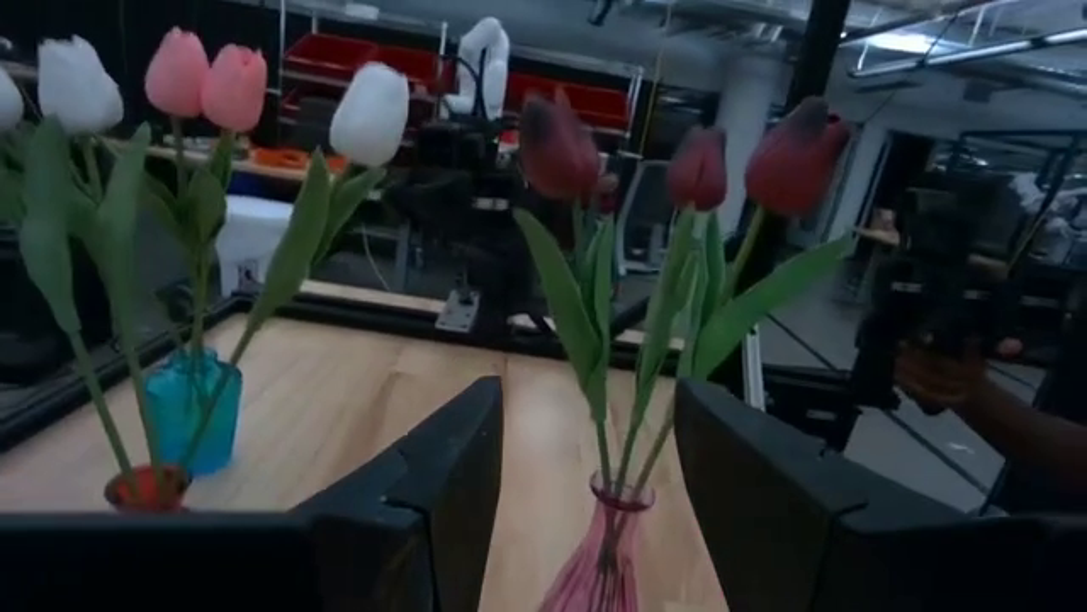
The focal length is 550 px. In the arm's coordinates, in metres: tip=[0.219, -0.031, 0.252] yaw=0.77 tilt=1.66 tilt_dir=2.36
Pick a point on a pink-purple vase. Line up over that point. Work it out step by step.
Pink-purple vase: at (593, 561)
Spot straight below the gripper: below the picture
Offset right in the picture ≈ 0.045 m
Offset up in the picture ≈ 0.154 m
Picture right, in the arm's axes = (cos(yaw), sin(yaw)) = (cos(0.77), sin(0.77)) = (0.718, 0.696)
Picture up, in the arm's axes = (-sin(yaw), cos(yaw)) = (-0.696, 0.718)
Move = offset right · picture right + offset up · picture up = 0.045 · (0.718, 0.696) + 0.154 · (-0.696, 0.718) = (-0.075, 0.142) m
Target = tip + move = (0.219, -0.031) + (-0.075, 0.142) = (0.144, 0.111) m
Length of the move = √((-0.075)² + 0.142²) = 0.161 m
Lined up to begin with (within 0.02 m)? 0.161 ≥ 0.02, so no
